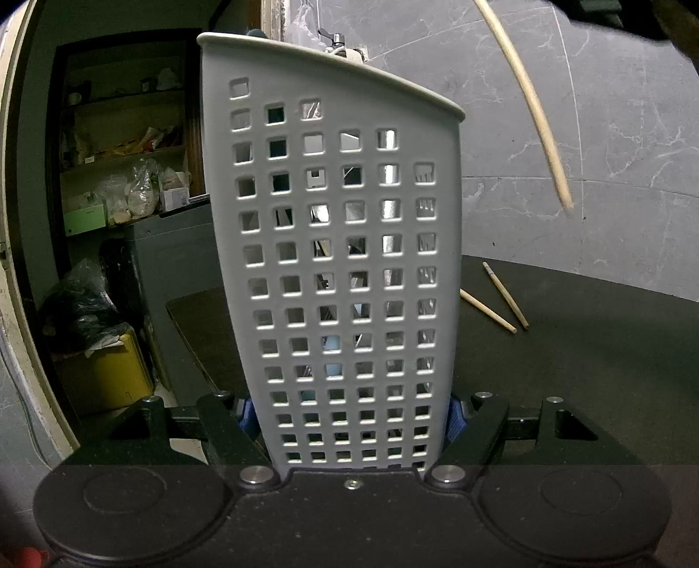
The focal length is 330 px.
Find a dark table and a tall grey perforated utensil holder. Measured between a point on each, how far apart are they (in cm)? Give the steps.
Dark table: at (590, 350), depth ≈ 21.3 cm
Tall grey perforated utensil holder: at (341, 245), depth ≈ 8.4 cm
Offset across the image ≈ 20.3 cm
Depth offset = 21.3 − 8.4 = 12.9 cm
Distance = √(offset across the image² + depth offset²) = √(20.3² + 12.9²) = 24.1 cm
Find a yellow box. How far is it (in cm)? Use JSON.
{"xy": [109, 376], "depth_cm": 119.1}
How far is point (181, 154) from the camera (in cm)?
160.6
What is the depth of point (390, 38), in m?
0.53
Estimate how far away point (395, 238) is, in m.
0.09
